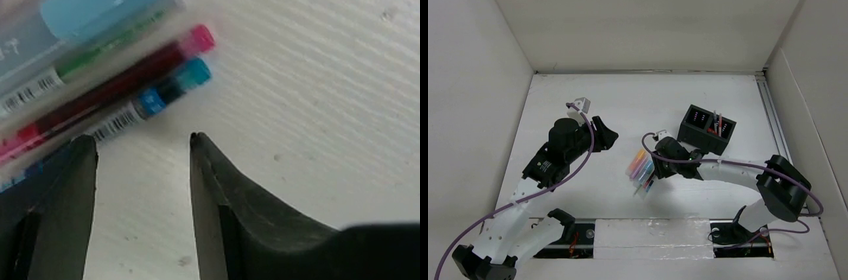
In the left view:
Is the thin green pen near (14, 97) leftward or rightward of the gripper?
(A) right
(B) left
B
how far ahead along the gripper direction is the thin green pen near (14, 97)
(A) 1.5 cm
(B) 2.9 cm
B
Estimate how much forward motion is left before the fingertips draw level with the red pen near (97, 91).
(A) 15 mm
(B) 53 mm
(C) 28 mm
C
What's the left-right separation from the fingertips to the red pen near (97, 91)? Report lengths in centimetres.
Left 1.7 cm.
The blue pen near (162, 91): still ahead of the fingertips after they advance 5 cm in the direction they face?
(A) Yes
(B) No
B
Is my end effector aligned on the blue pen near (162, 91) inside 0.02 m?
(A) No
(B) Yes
B
